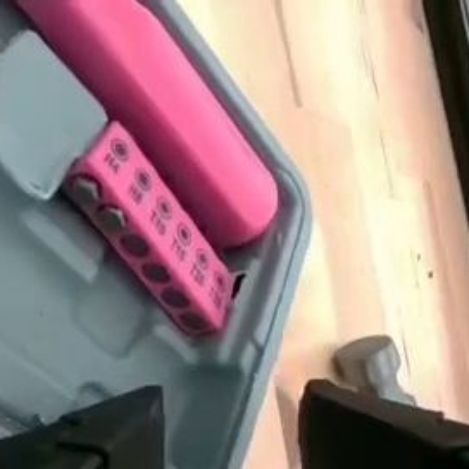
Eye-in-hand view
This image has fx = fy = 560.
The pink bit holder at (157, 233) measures 19 mm across.
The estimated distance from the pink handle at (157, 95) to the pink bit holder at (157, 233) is 31 mm.
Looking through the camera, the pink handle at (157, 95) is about 124 mm away.
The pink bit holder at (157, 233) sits 123 mm from the camera.
